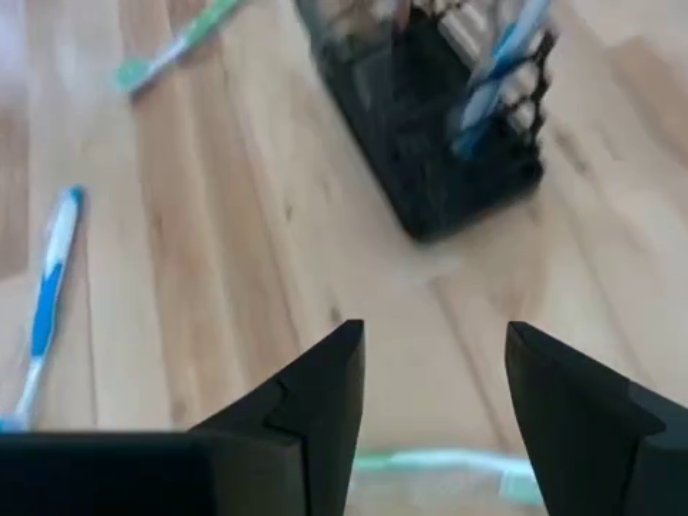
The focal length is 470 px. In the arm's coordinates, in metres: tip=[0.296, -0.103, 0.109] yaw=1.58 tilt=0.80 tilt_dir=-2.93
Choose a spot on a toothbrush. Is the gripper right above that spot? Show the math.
Toothbrush: at (16, 420)
Where the gripper would land: (467, 403)
Offset right in the picture ≈ -0.259 m
Offset up in the picture ≈ -0.004 m
Picture right, in the arm's axes = (cos(yaw), sin(yaw)) = (cos(1.58), sin(1.58)) = (-0.009, 1.000)
Picture up, in the arm's axes = (-sin(yaw), cos(yaw)) = (-1.000, -0.009)
Move = offset right · picture right + offset up · picture up = -0.259 · (-0.009, 1.000) + (-0.004) · (-1.000, -0.009) = (0.006, -0.259) m
New position = tip + move = (0.296, -0.103) + (0.006, -0.259) = (0.302, -0.362) m
Distance to move = √(0.006² + (-0.259)²) = 0.259 m
Lined up (within 0.02 m)? 0.259 ≥ 0.02, so no
